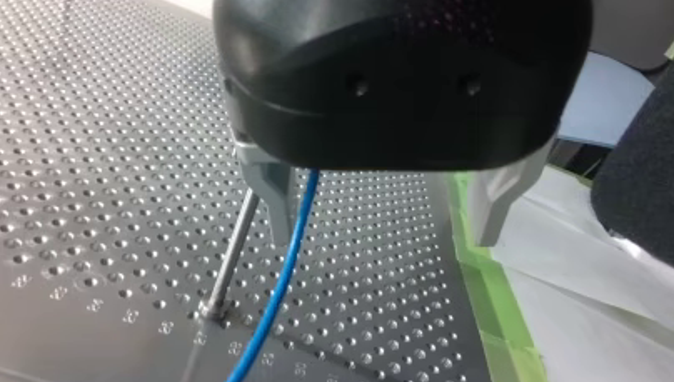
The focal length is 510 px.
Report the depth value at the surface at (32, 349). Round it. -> 24 cm
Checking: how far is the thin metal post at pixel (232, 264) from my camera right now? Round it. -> 29 cm
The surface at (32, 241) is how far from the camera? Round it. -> 30 cm
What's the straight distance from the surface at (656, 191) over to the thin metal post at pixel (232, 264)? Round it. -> 70 cm
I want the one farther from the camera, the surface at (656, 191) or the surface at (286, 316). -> The surface at (656, 191)
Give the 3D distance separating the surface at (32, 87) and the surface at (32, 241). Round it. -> 21 cm
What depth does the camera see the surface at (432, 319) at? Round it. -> 38 cm
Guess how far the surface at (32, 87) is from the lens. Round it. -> 45 cm
